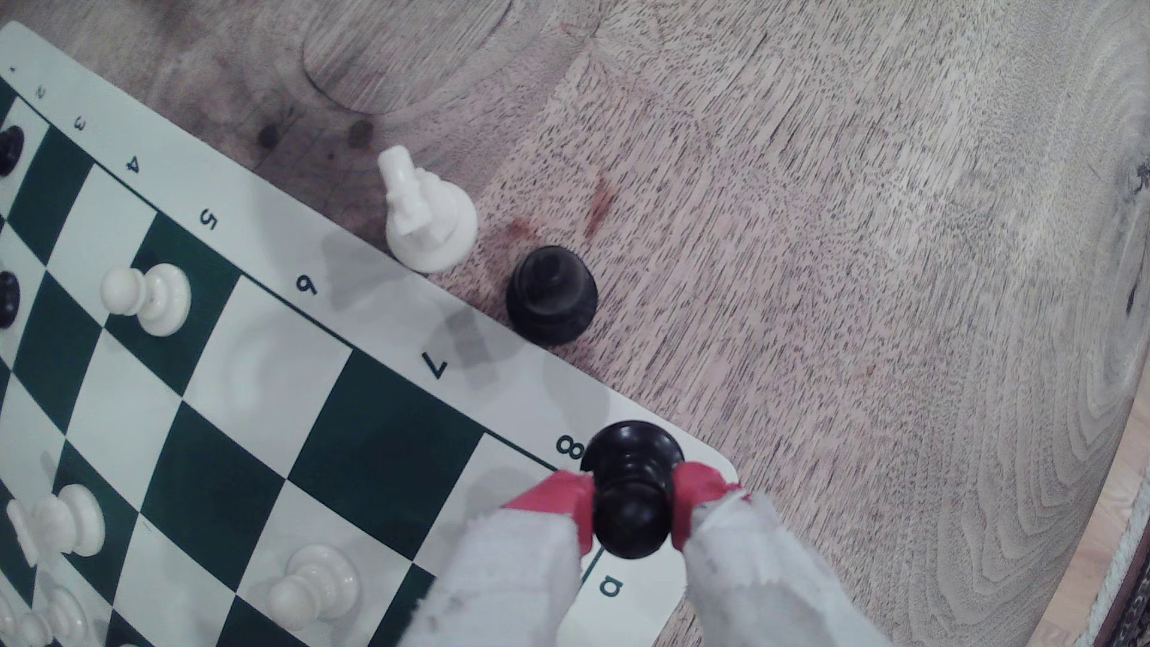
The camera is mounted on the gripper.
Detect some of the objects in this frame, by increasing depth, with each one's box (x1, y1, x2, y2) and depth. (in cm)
- black chess piece: [580, 421, 684, 559], 12.2 cm
- white chess pawn: [378, 146, 478, 273], 13.4 cm
- black chess piece: [506, 246, 598, 347], 13.5 cm
- white chess pawn: [7, 484, 105, 566], 14.1 cm
- white chess pawn: [268, 545, 359, 631], 14.8 cm
- white chess pawn: [101, 264, 191, 337], 15.3 cm
- green white chessboard: [0, 23, 734, 647], 16.3 cm

